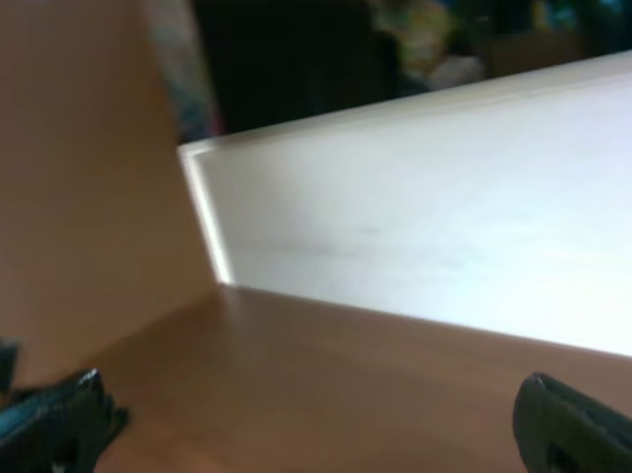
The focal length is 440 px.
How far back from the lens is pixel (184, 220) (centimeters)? I'd estimate 114.0 centimeters.
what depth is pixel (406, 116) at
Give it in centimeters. The camera is 70.0 centimeters from pixel (406, 116).
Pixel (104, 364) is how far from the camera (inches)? Its depth is about 35.5 inches.
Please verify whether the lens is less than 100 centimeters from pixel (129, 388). yes
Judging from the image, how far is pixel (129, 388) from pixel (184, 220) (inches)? Close to 18.6 inches.
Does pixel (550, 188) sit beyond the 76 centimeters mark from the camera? no
